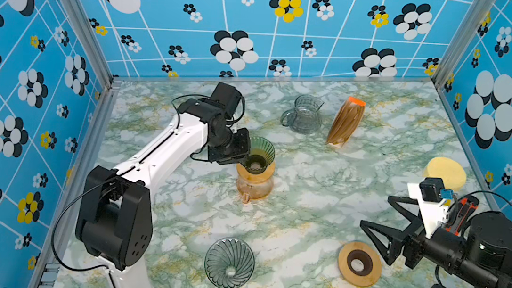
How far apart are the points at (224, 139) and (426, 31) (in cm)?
79.4
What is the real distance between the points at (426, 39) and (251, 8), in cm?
58.6
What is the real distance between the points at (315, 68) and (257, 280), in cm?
73.1
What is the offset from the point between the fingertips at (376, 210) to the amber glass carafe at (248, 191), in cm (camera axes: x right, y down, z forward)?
-24.3, 3.5, 30.5
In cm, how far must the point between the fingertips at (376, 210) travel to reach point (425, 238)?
10.3
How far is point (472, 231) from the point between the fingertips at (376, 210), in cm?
18.8
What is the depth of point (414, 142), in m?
1.063
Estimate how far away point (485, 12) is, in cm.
101.0
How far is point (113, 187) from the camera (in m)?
0.510
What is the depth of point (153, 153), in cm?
53.5
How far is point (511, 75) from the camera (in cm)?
93.6
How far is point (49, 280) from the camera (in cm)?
83.8
